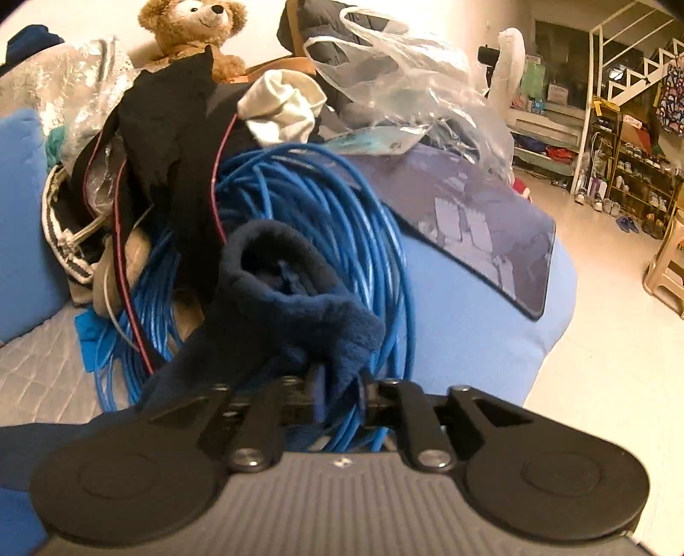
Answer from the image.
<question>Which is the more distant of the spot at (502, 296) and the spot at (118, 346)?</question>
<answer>My answer is the spot at (118, 346).</answer>
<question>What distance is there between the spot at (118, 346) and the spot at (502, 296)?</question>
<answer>Looks like 35.3 centimetres.</answer>
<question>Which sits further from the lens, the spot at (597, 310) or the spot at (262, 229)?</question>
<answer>The spot at (597, 310) is farther.</answer>
